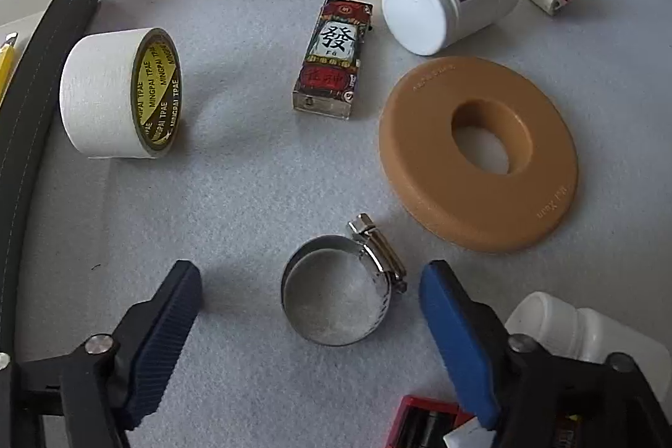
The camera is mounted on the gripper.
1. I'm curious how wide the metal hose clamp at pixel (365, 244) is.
The metal hose clamp at pixel (365, 244) has a width of 4.1 cm.
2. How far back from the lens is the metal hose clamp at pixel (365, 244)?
The distance between the lens and the metal hose clamp at pixel (365, 244) is 12.0 cm.
